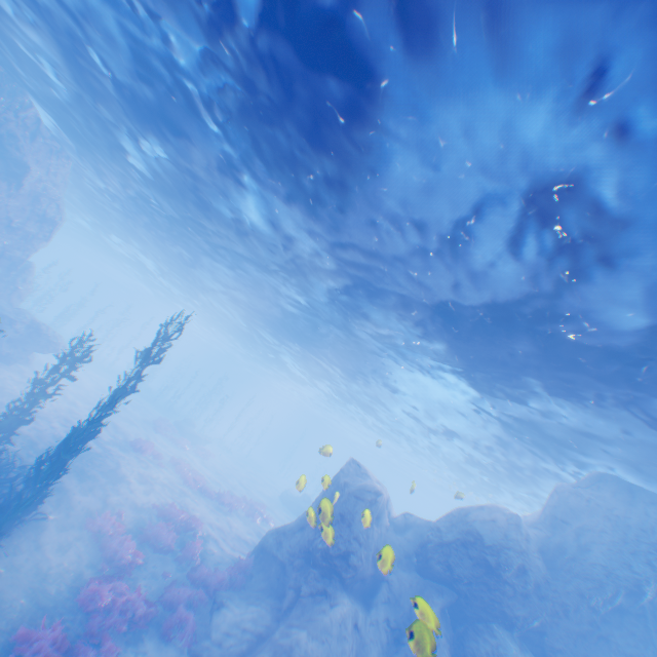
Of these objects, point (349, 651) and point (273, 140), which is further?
point (349, 651)

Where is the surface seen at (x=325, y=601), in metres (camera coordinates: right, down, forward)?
(-0.09, 9.49, 11.44)

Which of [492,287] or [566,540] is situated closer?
[492,287]

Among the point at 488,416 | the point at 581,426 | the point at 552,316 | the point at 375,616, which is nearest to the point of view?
the point at 552,316

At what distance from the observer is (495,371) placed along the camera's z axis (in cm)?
1352

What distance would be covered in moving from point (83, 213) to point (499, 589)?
145ft

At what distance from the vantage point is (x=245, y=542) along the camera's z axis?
61.1 ft

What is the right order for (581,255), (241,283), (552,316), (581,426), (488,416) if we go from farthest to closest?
(241,283) → (488,416) → (581,426) → (552,316) → (581,255)

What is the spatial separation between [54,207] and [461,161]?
26418 mm

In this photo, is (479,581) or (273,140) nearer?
(273,140)

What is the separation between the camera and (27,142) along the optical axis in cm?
1881

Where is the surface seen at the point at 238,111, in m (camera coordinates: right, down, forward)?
(-2.62, -6.34, 9.59)

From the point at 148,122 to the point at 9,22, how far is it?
20.6 feet

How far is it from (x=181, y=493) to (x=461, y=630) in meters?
15.5

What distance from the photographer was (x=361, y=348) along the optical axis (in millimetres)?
20359

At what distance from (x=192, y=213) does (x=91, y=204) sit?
60.3ft

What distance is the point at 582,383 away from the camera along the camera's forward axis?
1098cm

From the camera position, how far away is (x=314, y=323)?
21.6 metres

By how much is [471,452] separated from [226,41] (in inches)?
1100

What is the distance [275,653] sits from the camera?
9.84 metres

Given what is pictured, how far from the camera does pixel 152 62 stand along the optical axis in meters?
9.93

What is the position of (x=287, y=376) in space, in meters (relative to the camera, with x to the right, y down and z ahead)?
(-5.91, 6.96, 47.88)

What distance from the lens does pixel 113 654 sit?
9.41m
